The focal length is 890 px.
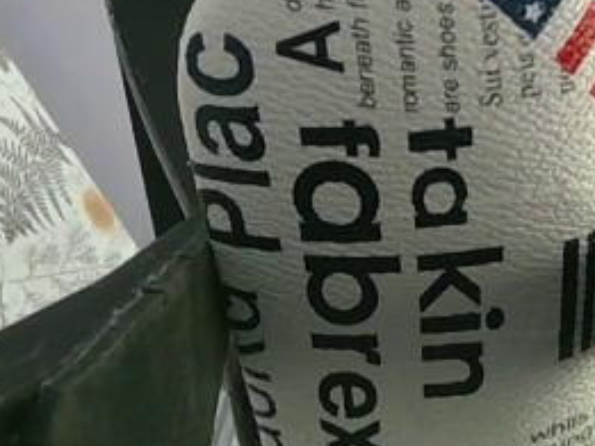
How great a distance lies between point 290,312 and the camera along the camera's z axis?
13.3 cm

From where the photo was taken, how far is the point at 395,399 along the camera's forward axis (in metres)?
0.139

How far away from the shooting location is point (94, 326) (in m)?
0.100

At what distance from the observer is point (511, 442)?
14.6 cm

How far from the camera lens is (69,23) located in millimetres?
791

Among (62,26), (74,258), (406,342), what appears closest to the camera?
(406,342)

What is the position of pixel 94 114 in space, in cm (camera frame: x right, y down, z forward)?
(-17.9, -9.8, 82.1)

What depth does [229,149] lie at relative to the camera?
120 mm

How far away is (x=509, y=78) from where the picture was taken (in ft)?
0.359

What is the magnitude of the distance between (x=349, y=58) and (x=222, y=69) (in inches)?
0.66

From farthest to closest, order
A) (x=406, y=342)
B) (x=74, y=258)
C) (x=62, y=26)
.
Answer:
(x=62, y=26), (x=74, y=258), (x=406, y=342)

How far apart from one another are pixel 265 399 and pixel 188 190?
5.8 centimetres

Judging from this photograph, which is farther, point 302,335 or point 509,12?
point 302,335

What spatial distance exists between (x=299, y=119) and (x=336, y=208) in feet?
0.044

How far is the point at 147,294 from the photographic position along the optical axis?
0.360 feet

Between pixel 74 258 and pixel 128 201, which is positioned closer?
pixel 74 258

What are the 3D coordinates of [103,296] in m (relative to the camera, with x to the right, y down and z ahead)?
(-0.022, 0.008, 0.110)

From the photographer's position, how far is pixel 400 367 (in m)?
0.135

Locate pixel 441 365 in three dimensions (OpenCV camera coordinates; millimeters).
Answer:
(22, 21, 134)

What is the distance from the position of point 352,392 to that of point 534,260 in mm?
36

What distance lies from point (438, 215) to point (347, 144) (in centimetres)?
1.6
